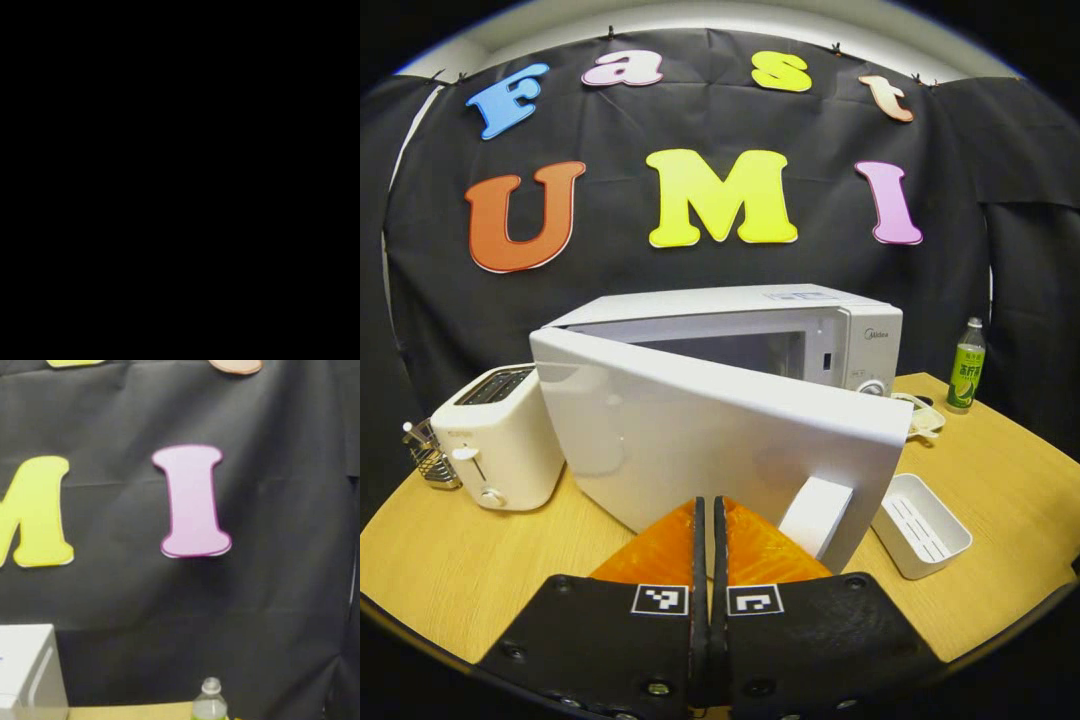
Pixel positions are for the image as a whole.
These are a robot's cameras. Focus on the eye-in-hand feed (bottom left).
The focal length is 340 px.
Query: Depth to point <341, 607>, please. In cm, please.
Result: The camera is 84.1 centimetres from point <341, 607>.
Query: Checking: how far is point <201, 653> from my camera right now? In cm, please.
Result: It's about 82.2 centimetres away.
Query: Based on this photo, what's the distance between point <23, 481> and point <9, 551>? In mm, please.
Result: Around 207 millimetres, point to point.
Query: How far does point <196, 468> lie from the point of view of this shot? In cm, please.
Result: Approximately 80.4 centimetres.
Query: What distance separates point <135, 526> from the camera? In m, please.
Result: It's about 0.792 metres away.
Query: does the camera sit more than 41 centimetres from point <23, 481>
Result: Yes
